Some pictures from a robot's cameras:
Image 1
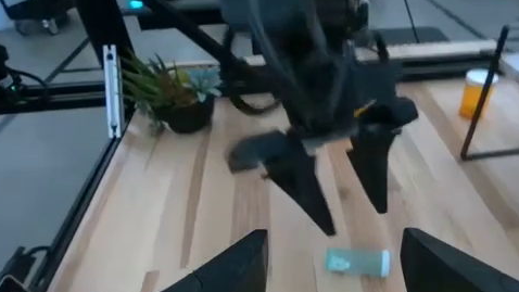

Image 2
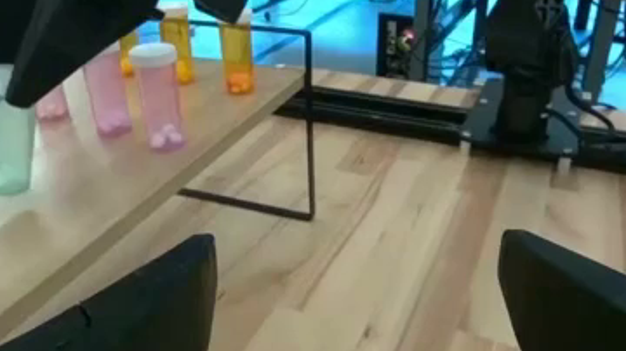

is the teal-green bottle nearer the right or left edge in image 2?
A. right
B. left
B. left
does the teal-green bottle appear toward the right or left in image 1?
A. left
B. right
B. right
